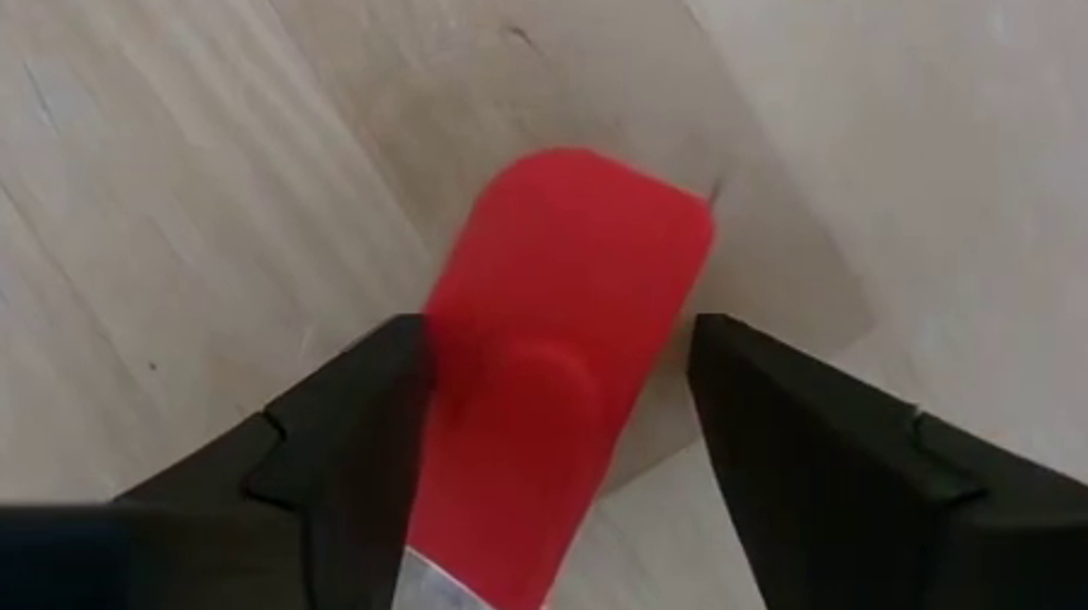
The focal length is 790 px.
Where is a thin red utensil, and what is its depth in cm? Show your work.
Position in the image: (587, 239)
Edge pixels: (434, 563), (620, 165)
Size in the image = sqrt((620 - 434)^2 + (563 - 165)^2) = 439 px
Real size: about 5.2 cm
Distance from the camera = focal length * real size / size in the image = 790 * 5.2 / 439 = 9.4 cm
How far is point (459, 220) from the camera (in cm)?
9.5
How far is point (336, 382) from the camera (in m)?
0.081
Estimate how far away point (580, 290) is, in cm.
8.8
